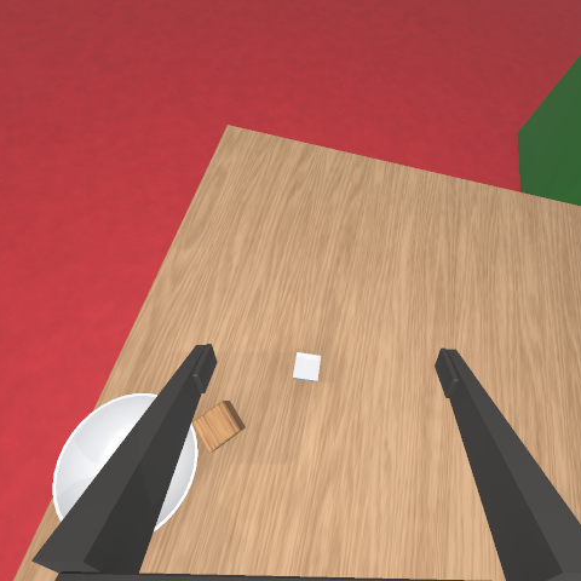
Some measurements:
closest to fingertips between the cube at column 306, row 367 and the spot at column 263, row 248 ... the cube at column 306, row 367
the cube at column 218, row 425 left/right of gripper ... left
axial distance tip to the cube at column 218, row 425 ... 8.1 centimetres
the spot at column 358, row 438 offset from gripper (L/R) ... 4.1 centimetres to the right
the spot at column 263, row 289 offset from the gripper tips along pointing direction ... 25.5 centimetres
